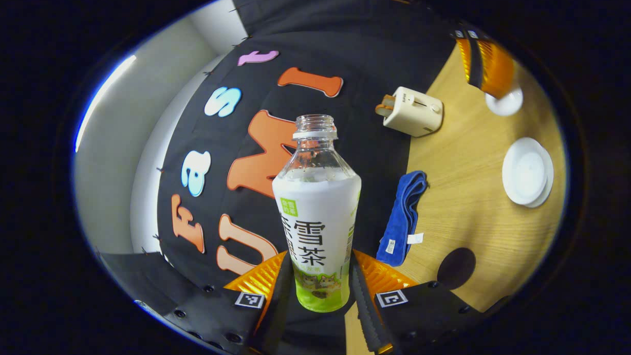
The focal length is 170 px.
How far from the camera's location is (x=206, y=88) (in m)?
0.687

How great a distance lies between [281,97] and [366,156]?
441 mm

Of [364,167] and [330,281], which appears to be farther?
[364,167]

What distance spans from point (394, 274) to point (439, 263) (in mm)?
293

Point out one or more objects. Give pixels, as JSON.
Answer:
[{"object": "water bottle", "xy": [317, 218]}, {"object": "teacup", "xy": [527, 177]}]

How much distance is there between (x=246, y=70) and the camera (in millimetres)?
642

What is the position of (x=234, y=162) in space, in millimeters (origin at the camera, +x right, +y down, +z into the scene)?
(-326, -69, 599)

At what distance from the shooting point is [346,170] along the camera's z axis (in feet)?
0.298

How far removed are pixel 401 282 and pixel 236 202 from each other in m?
0.629

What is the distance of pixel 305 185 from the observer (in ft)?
0.271

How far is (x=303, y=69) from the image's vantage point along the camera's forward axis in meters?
0.587

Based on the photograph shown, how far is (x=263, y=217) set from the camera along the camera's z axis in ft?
1.860

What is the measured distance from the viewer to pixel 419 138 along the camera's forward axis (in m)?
0.524

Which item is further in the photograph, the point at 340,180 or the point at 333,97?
the point at 333,97

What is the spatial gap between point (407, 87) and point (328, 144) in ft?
2.168

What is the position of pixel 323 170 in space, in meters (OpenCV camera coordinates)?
(0.004, -0.004, 0.087)

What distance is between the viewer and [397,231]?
46.1 cm

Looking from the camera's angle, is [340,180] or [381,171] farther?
[381,171]
